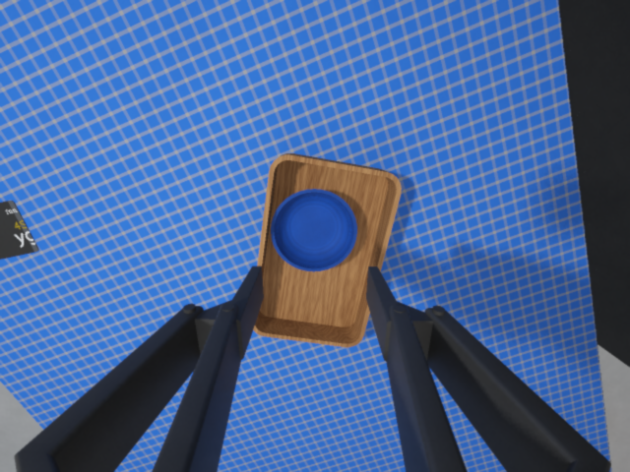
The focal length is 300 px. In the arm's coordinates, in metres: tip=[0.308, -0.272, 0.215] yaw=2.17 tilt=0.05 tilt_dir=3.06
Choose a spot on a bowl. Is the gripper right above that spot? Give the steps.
Bowl: at (313, 230)
Where the gripper would land: (312, 216)
Gap right in the image ≈ 0.001 m
Gap up in the image ≈ -0.014 m
Image right, in the arm's axes = (cos(yaw), sin(yaw)) = (cos(2.17), sin(2.17)) = (-0.564, 0.826)
Image up, in the arm's axes = (-sin(yaw), cos(yaw)) = (-0.826, -0.564)
Move = gap right × image right + gap up × image up = 0.001 × (-0.564, 0.826) + (-0.014) × (-0.826, -0.564) = (0.011, 0.009) m
Target = tip + move = (0.308, -0.272) + (0.011, 0.009) = (0.319, -0.263) m
Distance to move = √(0.011² + 0.009²) = 0.014 m
Lined up (within 0.02 m)? 0.014 < 0.02, so yes
